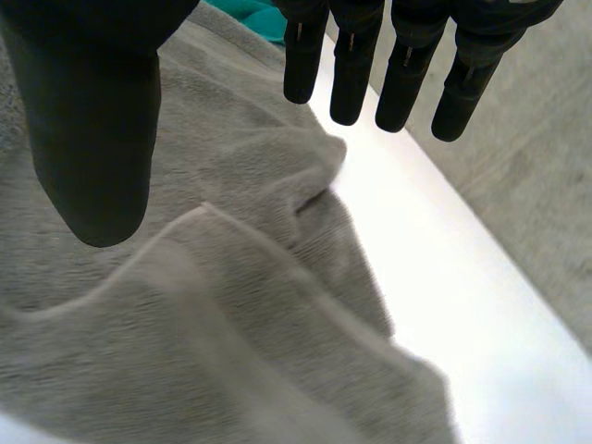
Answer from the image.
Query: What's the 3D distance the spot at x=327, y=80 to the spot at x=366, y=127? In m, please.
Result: 0.122
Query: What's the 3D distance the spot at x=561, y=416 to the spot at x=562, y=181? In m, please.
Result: 0.343
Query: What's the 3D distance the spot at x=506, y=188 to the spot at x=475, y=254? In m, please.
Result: 0.165
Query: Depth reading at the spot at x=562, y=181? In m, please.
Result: 0.552
